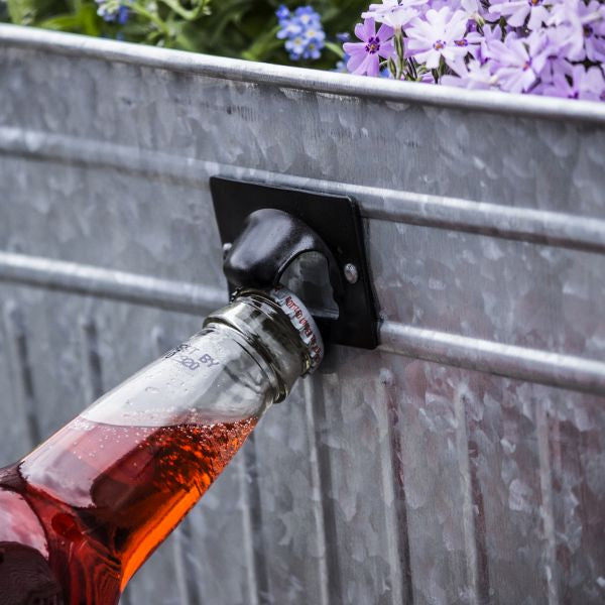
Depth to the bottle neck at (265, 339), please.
Somewhere near 60.6 cm.
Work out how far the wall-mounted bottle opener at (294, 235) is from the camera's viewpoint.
Close to 60.7 cm.
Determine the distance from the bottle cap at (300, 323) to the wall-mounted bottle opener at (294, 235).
Looks like 3.1 cm.
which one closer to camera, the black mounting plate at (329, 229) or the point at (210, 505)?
The black mounting plate at (329, 229) is nearer the lens.
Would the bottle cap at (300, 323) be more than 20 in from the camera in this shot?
yes
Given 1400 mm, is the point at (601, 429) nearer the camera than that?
yes
